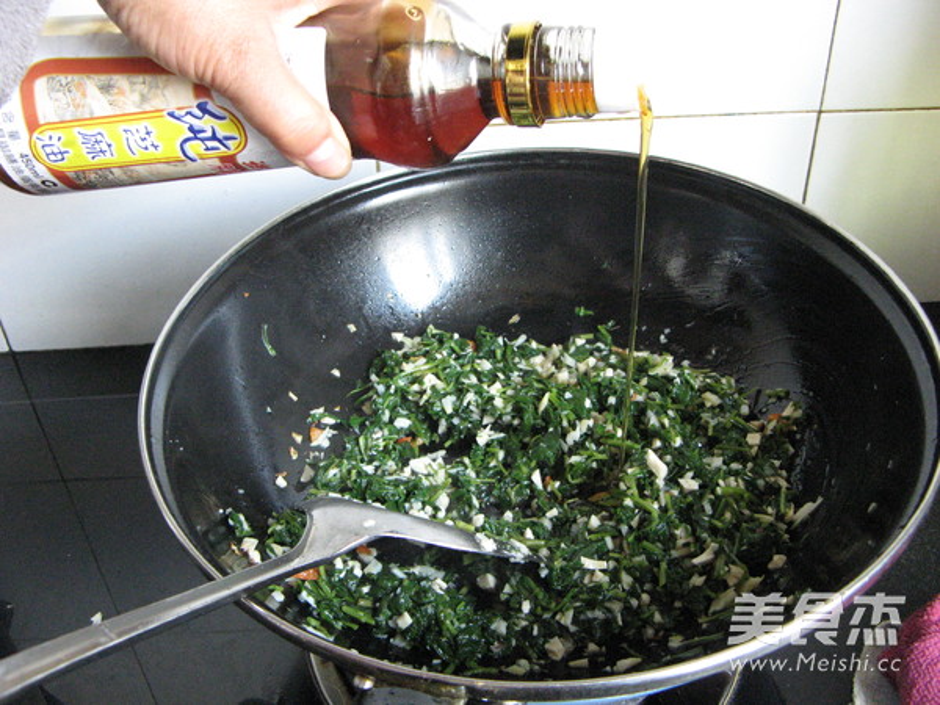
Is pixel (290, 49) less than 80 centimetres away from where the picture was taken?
Yes
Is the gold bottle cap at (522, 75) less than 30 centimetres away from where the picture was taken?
No
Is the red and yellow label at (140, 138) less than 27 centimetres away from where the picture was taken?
No
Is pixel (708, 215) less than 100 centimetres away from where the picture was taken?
Yes
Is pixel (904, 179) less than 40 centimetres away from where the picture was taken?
No
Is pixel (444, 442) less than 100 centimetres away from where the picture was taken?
Yes
